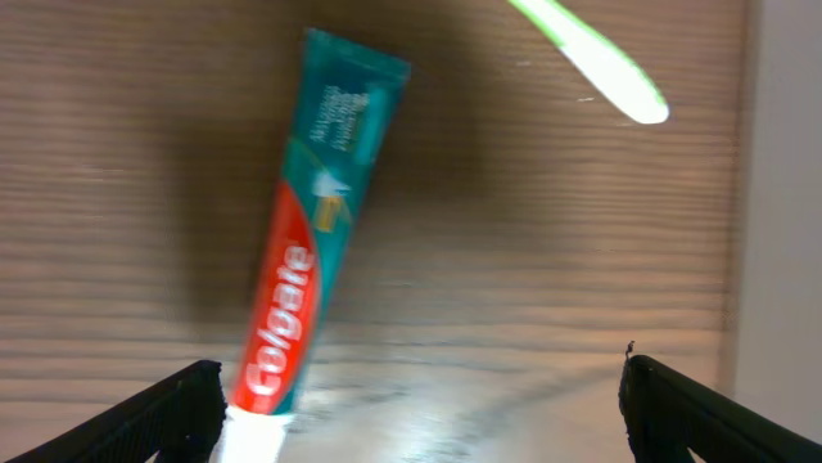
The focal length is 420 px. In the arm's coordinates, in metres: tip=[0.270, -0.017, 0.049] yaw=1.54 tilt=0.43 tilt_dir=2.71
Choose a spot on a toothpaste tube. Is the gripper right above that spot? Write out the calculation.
Toothpaste tube: at (355, 77)
Going straight down, the gripper lands at: (382, 312)
Error right in the image ≈ -0.011 m
Error up in the image ≈ 0.084 m
Image right, in the arm's axes = (cos(yaw), sin(yaw)) = (cos(1.54), sin(1.54)) = (0.031, 1.000)
Image up, in the arm's axes = (-sin(yaw), cos(yaw)) = (-1.000, 0.031)
Move = error right × image right + error up × image up = -0.011 × (0.031, 1.000) + 0.084 × (-1.000, 0.031) = (-0.084, -0.008) m
New position = tip + move = (0.270, -0.017) + (-0.084, -0.008) = (0.186, -0.025) m
Length of the move = √((-0.084)² + (-0.008)²) = 0.084 m
Lined up (within 0.02 m)? 0.084 ≥ 0.02, so no
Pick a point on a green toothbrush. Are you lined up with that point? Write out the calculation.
Green toothbrush: at (609, 68)
Going straight down, the gripper lands at: (382, 312)
Error right in the image ≈ 0.088 m
Error up in the image ≈ 0.095 m
Image right, in the arm's axes = (cos(yaw), sin(yaw)) = (cos(1.54), sin(1.54)) = (0.031, 1.000)
Image up, in the arm's axes = (-sin(yaw), cos(yaw)) = (-1.000, 0.031)
Move = error right × image right + error up × image up = 0.088 × (0.031, 1.000) + 0.095 × (-1.000, 0.031) = (-0.092, 0.091) m
New position = tip + move = (0.270, -0.017) + (-0.092, 0.091) = (0.178, 0.074) m
Length of the move = √((-0.092)² + 0.091²) = 0.129 m
Lined up (within 0.02 m)? 0.129 ≥ 0.02, so no
